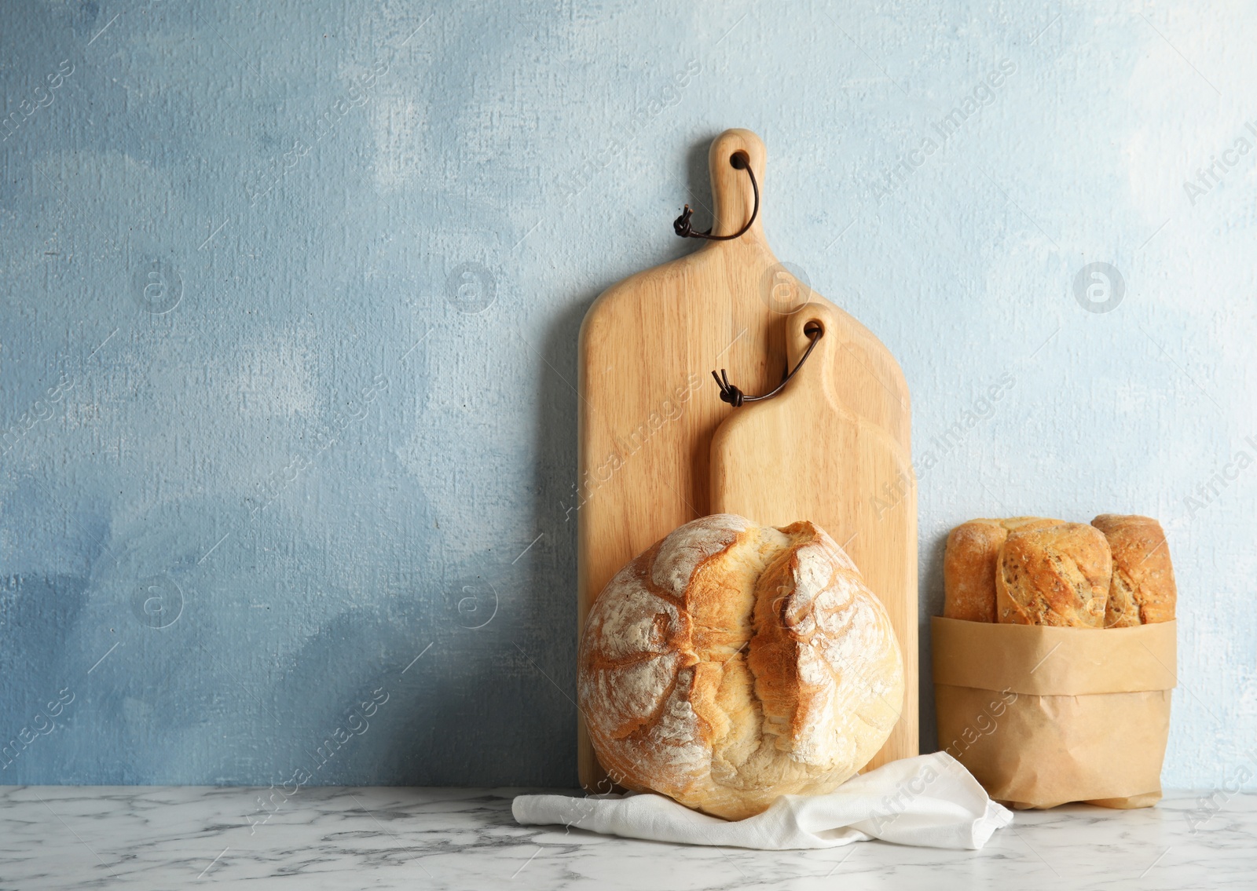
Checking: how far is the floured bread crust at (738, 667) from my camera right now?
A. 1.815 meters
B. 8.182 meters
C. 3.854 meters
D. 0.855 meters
D
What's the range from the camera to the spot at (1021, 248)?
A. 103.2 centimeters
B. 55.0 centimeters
A
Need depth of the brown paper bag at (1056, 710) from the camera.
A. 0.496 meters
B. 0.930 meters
B
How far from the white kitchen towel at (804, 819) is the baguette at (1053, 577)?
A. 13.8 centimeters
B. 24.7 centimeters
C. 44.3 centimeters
B
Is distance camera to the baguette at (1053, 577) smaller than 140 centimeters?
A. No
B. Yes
B
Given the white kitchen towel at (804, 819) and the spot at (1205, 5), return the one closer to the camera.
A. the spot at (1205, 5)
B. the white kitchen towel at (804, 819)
B
